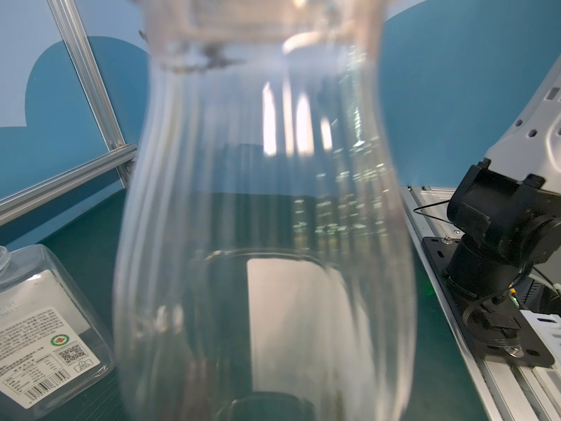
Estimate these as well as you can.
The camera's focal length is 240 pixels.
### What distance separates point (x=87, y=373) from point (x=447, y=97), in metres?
~0.651 m

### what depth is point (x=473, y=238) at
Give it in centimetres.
It's about 26.3 cm away.

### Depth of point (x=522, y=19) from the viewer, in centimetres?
Estimated at 41.6 cm.

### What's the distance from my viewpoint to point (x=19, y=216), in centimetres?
The camera is 40.4 cm from point (x=19, y=216).

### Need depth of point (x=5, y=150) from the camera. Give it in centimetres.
About 39.8 cm.

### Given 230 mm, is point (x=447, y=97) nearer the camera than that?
no

